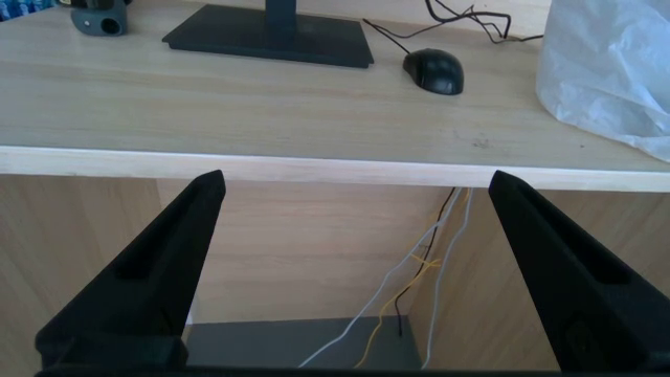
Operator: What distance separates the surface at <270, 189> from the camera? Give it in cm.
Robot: about 76.6 cm
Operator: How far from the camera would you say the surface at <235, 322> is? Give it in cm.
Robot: about 106.4 cm
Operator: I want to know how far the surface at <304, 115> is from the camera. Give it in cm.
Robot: about 26.9 cm
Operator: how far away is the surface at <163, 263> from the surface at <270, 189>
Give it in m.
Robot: about 0.694 m
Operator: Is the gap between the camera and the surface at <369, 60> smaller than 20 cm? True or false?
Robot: false
